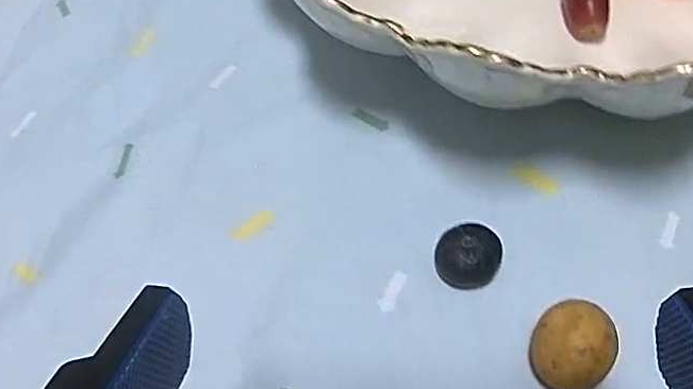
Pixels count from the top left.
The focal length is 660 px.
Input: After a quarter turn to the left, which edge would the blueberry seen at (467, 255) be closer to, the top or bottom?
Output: Top.
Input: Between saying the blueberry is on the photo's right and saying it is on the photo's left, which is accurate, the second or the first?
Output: The first.
